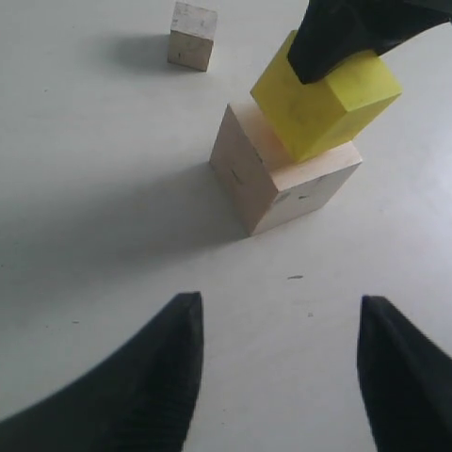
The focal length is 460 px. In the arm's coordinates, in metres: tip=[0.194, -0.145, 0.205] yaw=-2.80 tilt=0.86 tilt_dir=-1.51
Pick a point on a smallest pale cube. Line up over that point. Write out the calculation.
Smallest pale cube: pixel (194, 34)
Where the gripper would land: (181, 395)
Gap right in the picture ≈ -0.020 m (measured in the arm's xy plane; from this camera angle, the point appears right of the landing spot)
Gap up in the picture ≈ 0.295 m
Picture right, in the arm's axes = (cos(yaw), sin(yaw)) = (cos(-2.80), sin(-2.80)) = (-0.942, -0.335)
Picture up, in the arm's axes = (-sin(yaw), cos(yaw)) = (0.335, -0.942)
Move = gap right · picture right + gap up · picture up = -0.020 · (-0.942, -0.335) + 0.295 · (0.335, -0.942) = (0.118, -0.271) m
Goal = tip + move = (0.194, -0.145) + (0.118, -0.271) = (0.312, -0.416) m
Distance to move = √(0.118² + (-0.271)²) = 0.296 m
Lined up before moving (within 0.02 m)? 0.296 ≥ 0.02, so no
